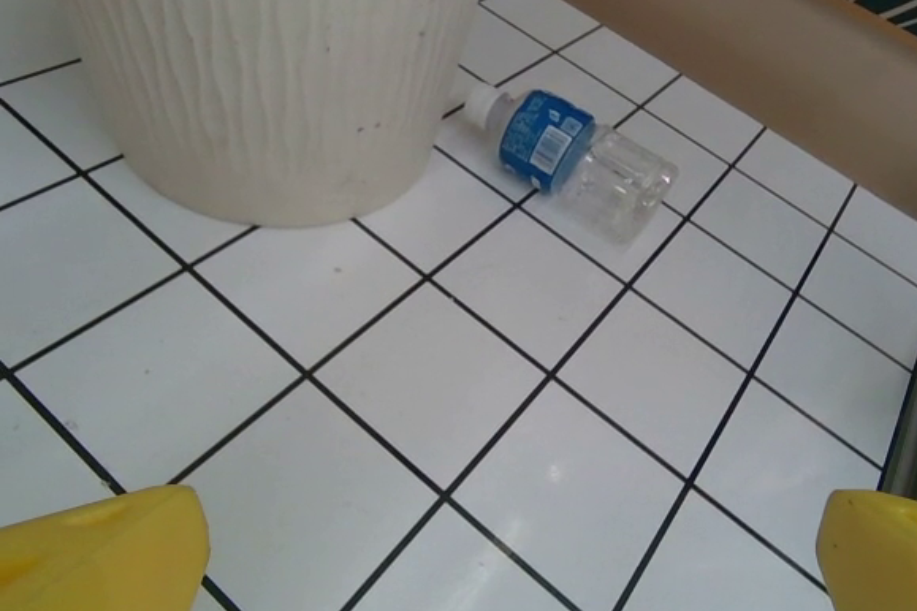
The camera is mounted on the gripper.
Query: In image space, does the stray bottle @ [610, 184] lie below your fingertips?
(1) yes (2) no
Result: 2
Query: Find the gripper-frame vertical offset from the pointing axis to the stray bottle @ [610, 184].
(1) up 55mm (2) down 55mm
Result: 2
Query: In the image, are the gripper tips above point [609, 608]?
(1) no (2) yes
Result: 2
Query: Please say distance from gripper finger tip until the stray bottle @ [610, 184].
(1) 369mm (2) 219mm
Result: 1
